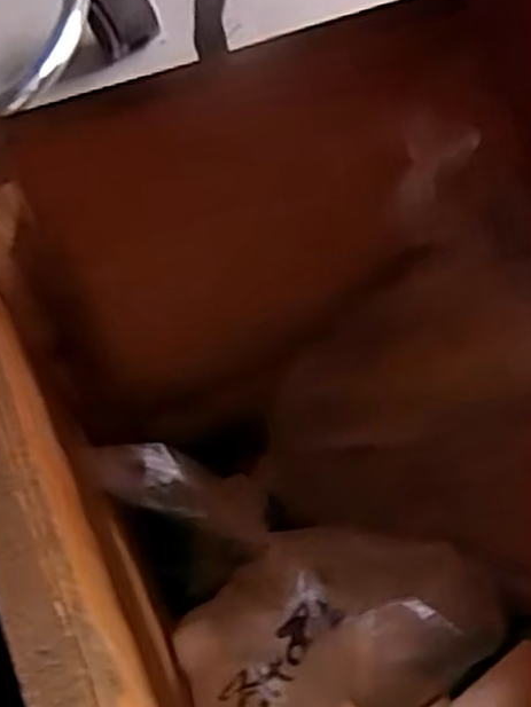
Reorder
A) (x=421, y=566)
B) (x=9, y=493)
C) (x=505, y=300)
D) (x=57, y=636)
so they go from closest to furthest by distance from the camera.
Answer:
(x=57, y=636), (x=9, y=493), (x=421, y=566), (x=505, y=300)

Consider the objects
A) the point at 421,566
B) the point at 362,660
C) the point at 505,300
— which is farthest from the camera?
the point at 505,300

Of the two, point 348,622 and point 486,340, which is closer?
point 348,622

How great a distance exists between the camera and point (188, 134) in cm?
35.2

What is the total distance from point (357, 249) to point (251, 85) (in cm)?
8.1

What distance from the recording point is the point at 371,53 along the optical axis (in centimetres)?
31.4

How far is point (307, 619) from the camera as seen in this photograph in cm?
29.3

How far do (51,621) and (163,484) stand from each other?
0.153 m

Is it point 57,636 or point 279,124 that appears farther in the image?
point 279,124

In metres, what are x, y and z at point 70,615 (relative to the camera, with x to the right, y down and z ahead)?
(-0.047, 0.063, 0.201)

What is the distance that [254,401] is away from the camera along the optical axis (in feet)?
1.382

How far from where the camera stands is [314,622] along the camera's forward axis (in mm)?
292

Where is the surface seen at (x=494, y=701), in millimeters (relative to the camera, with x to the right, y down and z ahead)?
(79, 120, 270)

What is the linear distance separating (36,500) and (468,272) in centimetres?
22.0

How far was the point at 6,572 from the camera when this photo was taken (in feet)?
0.684

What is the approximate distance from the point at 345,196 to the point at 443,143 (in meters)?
0.054

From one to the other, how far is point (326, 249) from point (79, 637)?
0.728 ft

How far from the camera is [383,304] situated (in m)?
0.391

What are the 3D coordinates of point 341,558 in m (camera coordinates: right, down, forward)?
(0.031, 0.083, 0.332)

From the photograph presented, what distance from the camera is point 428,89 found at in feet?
1.008

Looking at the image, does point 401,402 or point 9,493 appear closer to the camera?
point 9,493

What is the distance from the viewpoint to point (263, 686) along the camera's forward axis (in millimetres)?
285

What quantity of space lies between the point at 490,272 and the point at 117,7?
0.446 m
